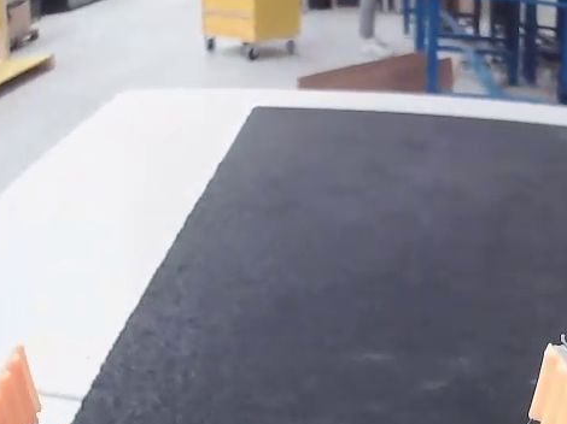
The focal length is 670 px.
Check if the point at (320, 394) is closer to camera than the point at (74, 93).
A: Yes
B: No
A
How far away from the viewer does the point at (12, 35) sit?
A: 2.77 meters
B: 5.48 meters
B
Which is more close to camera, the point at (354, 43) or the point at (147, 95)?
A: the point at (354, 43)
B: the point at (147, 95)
B
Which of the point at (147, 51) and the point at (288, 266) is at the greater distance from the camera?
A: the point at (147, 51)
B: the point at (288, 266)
A
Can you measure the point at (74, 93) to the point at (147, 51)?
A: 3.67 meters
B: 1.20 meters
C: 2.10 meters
B
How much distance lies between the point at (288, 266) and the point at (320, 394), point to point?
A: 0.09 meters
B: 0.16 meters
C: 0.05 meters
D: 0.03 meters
B
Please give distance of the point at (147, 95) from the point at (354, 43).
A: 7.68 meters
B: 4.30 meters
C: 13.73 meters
B
